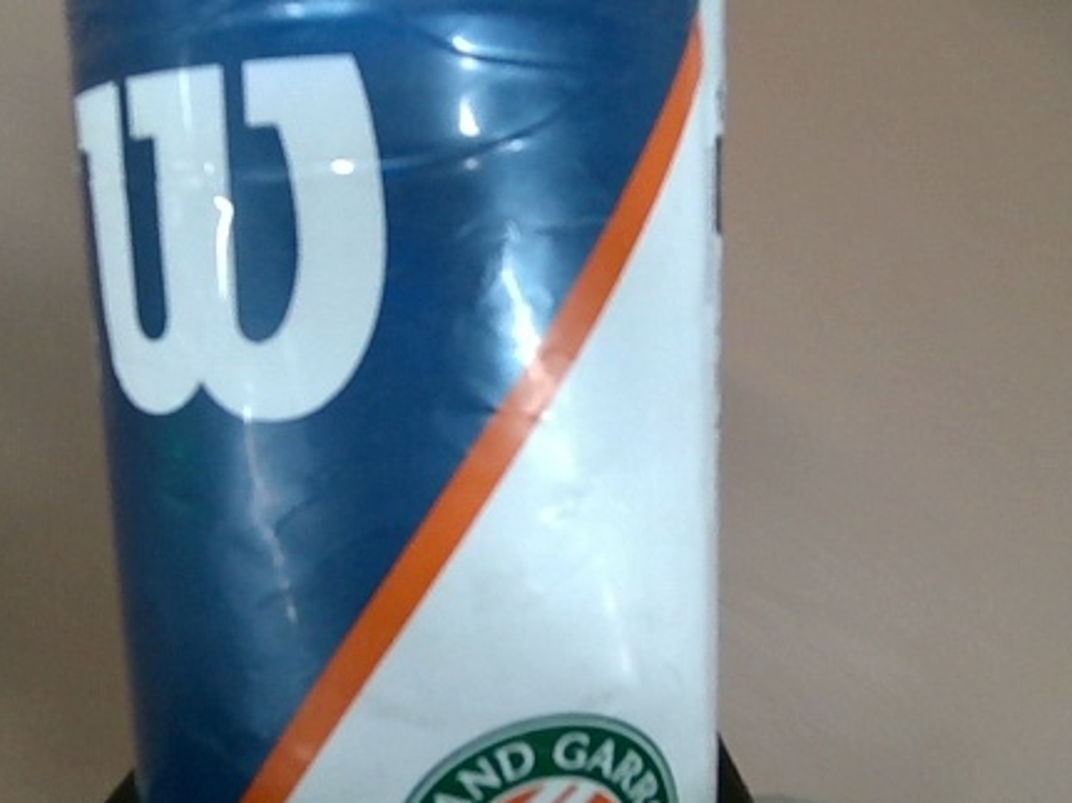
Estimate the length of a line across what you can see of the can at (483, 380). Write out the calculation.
True span ≈ 6.3 cm
Edges: (103, 380), (715, 380)
Span in the image = 715 - 103 = 612 px
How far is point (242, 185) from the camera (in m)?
0.085
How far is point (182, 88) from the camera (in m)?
0.086
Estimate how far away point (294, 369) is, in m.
0.086
